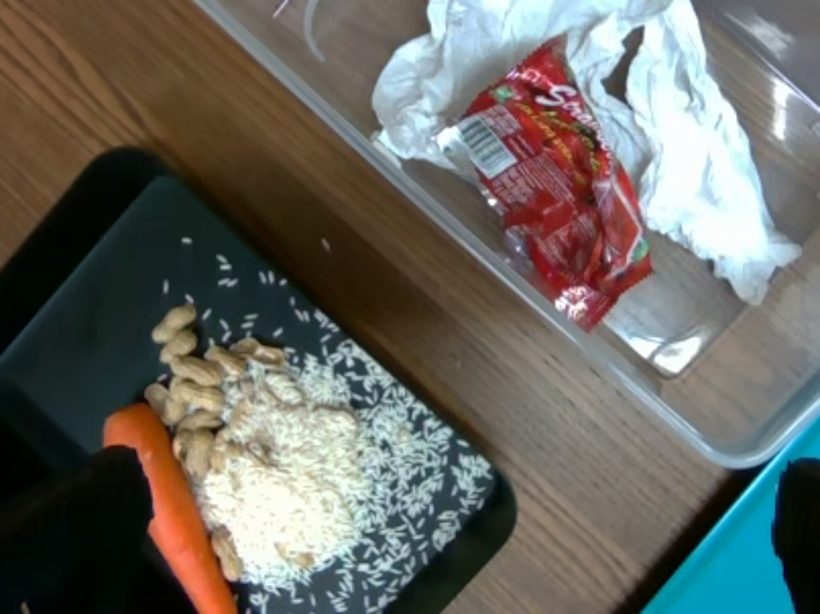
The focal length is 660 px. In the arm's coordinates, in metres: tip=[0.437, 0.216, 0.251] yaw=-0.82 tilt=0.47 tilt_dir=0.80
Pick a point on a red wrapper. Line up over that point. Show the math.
Red wrapper: pixel (528, 133)
Spot straight below the gripper: (476, 322)
Offset right in the picture: about 0.023 m
Offset up in the picture: about 0.089 m
Picture right, in the arm's axes = (cos(yaw), sin(yaw)) = (cos(-0.82), sin(-0.82)) = (0.682, -0.731)
Picture up, in the arm's axes = (-sin(yaw), cos(yaw)) = (0.731, 0.682)
Move = offset right * picture right + offset up * picture up = 0.023 * (0.682, -0.731) + 0.089 * (0.731, 0.682) = (0.081, 0.044) m
Goal = tip + move = (0.437, 0.216) + (0.081, 0.044) = (0.518, 0.260) m
Length of the move = sqrt(0.081^2 + 0.044^2) = 0.092 m
Lined up before the move (within 0.02 m)? 0.092 >= 0.02, so no
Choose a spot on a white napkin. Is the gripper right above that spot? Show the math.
White napkin: pixel (676, 139)
Spot straight below the gripper: (476, 322)
Offset right in the picture: about 0.095 m
Offset up in the picture: about 0.092 m
Picture right, in the arm's axes = (cos(yaw), sin(yaw)) = (cos(-0.82), sin(-0.82)) = (0.682, -0.731)
Picture up, in the arm's axes = (-sin(yaw), cos(yaw)) = (0.731, 0.682)
Move = offset right * picture right + offset up * picture up = 0.095 * (0.682, -0.731) + 0.092 * (0.731, 0.682) = (0.132, -0.007) m
Goal = tip + move = (0.437, 0.216) + (0.132, -0.007) = (0.569, 0.209) m
Length of the move = sqrt(0.132^2 + (-0.007)^2) = 0.132 m
Lined up (within 0.02 m)? 0.132 >= 0.02, so no
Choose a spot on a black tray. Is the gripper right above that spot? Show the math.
Black tray: pixel (57, 301)
Spot straight below the gripper: (476, 322)
Offset right in the picture: about -0.227 m
Offset up in the picture: about 0.008 m
Picture right, in the arm's axes = (cos(yaw), sin(yaw)) = (cos(-0.82), sin(-0.82)) = (0.682, -0.731)
Picture up, in the arm's axes = (-sin(yaw), cos(yaw)) = (0.731, 0.682)
Move = offset right * picture right + offset up * picture up = -0.227 * (0.682, -0.731) + 0.008 * (0.731, 0.682) = (-0.149, 0.171) m
Goal = tip + move = (0.437, 0.216) + (-0.149, 0.171) = (0.288, 0.387) m
Length of the move = sqrt((-0.149)^2 + 0.171^2) = 0.227 m
Lined up (within 0.02 m)? 0.227 >= 0.02, so no
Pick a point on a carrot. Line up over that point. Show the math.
Carrot: pixel (133, 430)
Spot straight below the gripper: (476, 322)
Offset right in the picture: about -0.172 m
Offset up in the picture: about -0.054 m
Picture right, in the arm's axes = (cos(yaw), sin(yaw)) = (cos(-0.82), sin(-0.82)) = (0.682, -0.731)
Picture up, in the arm's axes = (-sin(yaw), cos(yaw)) = (0.731, 0.682)
Move = offset right * picture right + offset up * picture up = -0.172 * (0.682, -0.731) + (-0.054) * (0.731, 0.682) = (-0.157, 0.089) m
Goal = tip + move = (0.437, 0.216) + (-0.157, 0.089) = (0.280, 0.305) m
Length of the move = sqrt((-0.157)^2 + 0.089^2) = 0.180 m
Lined up before the move (within 0.02 m)? 0.180 >= 0.02, so no
